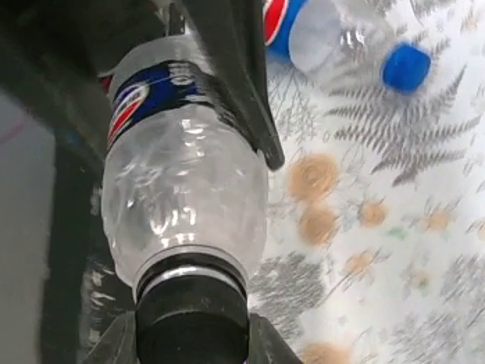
Prompt: Someone ordered these by distance from the lens, farthest first: the blue cap at (406,65), then the black cap at (193,314). Is that wrong or correct?
Response: correct

Prompt: Which of the blue cap at (406,65) or the black cap at (193,314) could a straight wire from the camera reach only using the longer length?
Response: the blue cap

Prompt: If a robot told to pick up whichever of the black cap at (193,314) or the blue cap at (406,65) is on the left grabbed the wrong one, which did it grab?
Response: the blue cap

Prompt: Does hugging the right side of the frame give more or less clearance from the blue cap at (406,65) than hugging the left side?
Response: less

Prompt: If a horizontal line sweeps down the photo from its top edge, which would it touch first, the black cap at (193,314) or the blue cap at (406,65)?
Response: the blue cap

